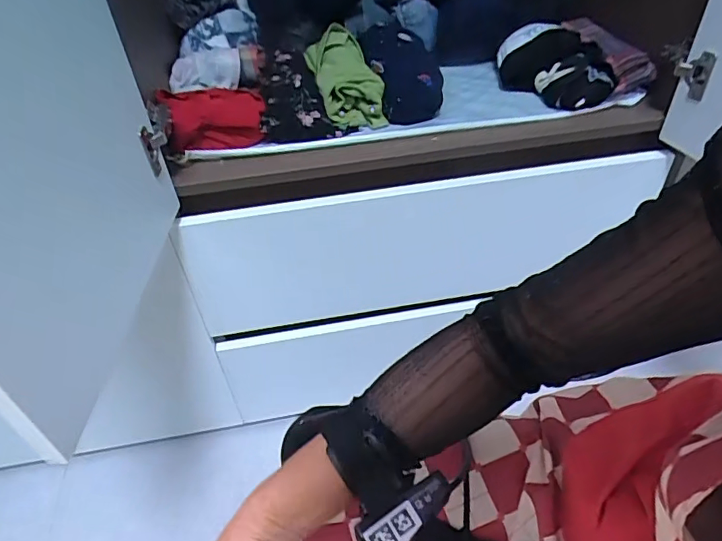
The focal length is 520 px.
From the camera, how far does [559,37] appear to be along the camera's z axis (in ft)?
2.719

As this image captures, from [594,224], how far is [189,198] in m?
0.635

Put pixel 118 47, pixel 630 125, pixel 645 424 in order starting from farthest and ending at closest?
pixel 630 125, pixel 118 47, pixel 645 424

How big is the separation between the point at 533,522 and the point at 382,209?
1.508 ft

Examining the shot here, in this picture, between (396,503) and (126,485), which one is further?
(126,485)

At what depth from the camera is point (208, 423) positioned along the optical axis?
104.3 cm

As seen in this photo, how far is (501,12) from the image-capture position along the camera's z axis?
91.4 centimetres

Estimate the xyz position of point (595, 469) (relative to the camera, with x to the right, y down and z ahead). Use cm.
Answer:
(18.1, 15.4, 40.0)

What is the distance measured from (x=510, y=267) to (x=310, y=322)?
0.361 meters

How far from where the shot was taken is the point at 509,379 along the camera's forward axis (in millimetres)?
351

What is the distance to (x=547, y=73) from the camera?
79.7 cm

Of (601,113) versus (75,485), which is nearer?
(601,113)

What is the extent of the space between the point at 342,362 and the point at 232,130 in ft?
1.535

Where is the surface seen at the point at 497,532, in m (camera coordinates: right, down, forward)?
(0.114, 0.220, 0.434)

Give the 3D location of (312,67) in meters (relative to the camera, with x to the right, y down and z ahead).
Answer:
(-0.078, -0.328, 0.835)

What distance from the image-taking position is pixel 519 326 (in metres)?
0.322

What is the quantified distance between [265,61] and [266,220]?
0.276 meters

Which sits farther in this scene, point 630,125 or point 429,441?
point 630,125

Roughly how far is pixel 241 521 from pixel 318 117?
1.849ft

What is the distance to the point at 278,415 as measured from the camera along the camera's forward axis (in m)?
1.043

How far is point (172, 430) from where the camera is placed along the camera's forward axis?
102.8 centimetres

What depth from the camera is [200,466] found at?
102.0 centimetres

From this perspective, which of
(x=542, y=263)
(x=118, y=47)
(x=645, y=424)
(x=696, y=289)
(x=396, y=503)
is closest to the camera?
(x=696, y=289)
